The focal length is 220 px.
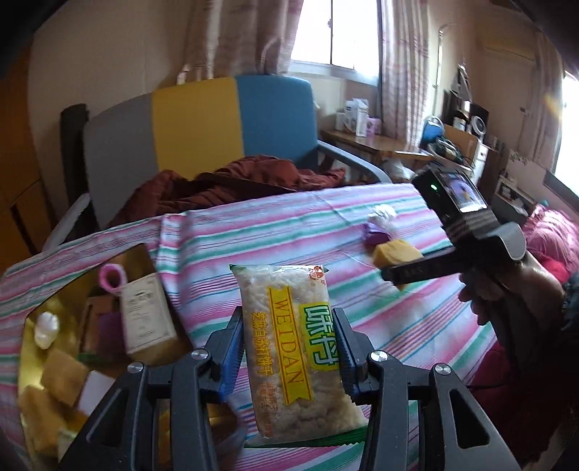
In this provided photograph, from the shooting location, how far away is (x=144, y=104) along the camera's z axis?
641 millimetres

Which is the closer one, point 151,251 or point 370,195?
point 151,251

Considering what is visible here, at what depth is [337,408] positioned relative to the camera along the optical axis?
80 millimetres

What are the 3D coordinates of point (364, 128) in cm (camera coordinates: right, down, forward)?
(46.0, -75.5, 113.2)

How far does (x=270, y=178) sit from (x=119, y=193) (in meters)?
0.728

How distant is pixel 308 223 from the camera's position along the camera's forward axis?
420 mm

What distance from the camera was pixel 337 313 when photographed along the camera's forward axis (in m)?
0.109

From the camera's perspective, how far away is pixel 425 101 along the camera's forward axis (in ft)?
3.841

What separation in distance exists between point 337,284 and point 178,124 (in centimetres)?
90.2

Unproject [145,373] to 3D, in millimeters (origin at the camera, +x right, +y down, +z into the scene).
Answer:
(-53, 44, 61)

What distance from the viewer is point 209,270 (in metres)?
0.311

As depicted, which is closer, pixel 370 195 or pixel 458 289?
pixel 458 289

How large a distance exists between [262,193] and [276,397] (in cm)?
52.8

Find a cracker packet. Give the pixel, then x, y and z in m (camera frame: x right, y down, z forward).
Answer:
(293,347), at (0.002, 0.042, 0.094)

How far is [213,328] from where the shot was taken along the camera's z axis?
0.770 feet

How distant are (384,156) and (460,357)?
97.1cm

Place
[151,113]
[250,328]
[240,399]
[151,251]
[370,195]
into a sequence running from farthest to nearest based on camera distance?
[151,113] → [370,195] → [151,251] → [240,399] → [250,328]

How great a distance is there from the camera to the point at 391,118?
1.241m
